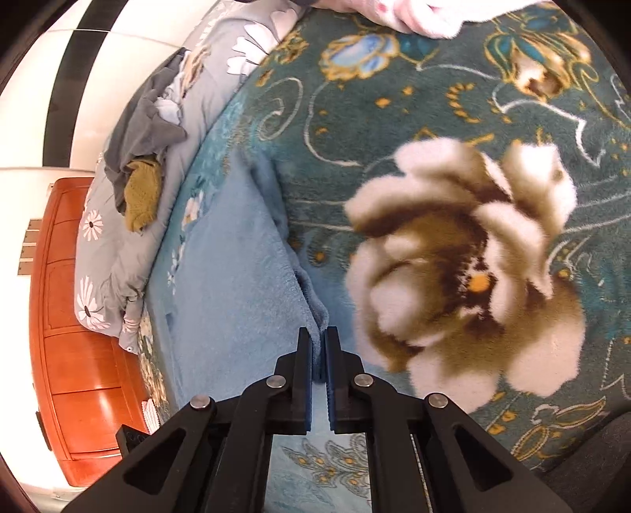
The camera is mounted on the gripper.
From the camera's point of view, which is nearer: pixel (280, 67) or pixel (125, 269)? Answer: pixel (280, 67)
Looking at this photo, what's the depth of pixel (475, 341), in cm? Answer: 10.0
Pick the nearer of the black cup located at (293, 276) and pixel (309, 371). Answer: Not in view
